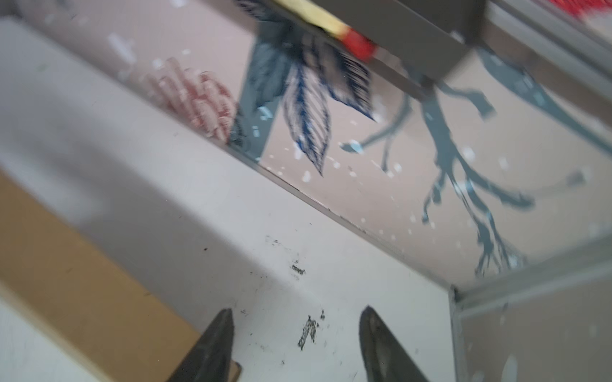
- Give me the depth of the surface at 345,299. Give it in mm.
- 450 mm
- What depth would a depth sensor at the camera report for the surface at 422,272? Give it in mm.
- 567 mm
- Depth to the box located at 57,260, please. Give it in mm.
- 186 mm
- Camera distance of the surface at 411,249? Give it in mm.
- 586 mm
